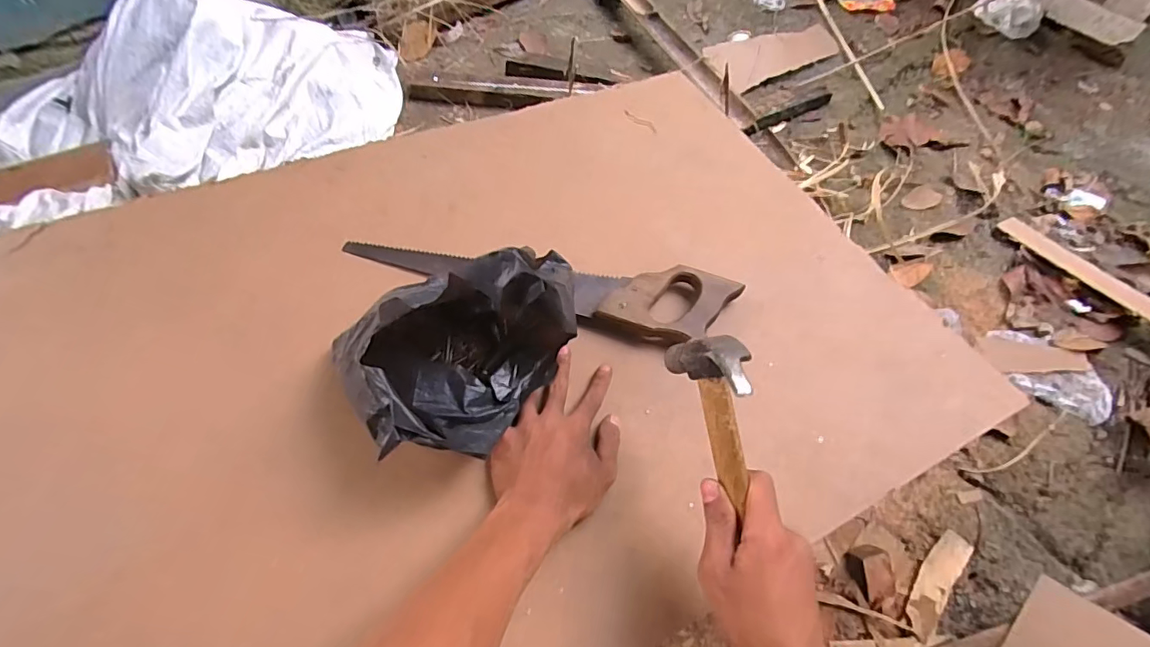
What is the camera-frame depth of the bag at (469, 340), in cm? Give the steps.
Edges: (334, 339), (571, 339)
True span across the view ≈ 20.7 cm
Apparent span = 571 − 334 = 237 px
Focal length ≈ 530 px
Distance from the camera = focal length × true span / apparent span = 530 × 20.7 / 237 = 46.3 cm
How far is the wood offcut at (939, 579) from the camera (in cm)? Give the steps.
Edges: (959, 535), (913, 629)
True span across the view ≈ 15.2 cm
Apparent span = √((959 − 913)² + (629 − 535)²) = 105 px
Distance from the camera = focal length × true span / apparent span = 530 × 15.2 / 105 = 76.7 cm
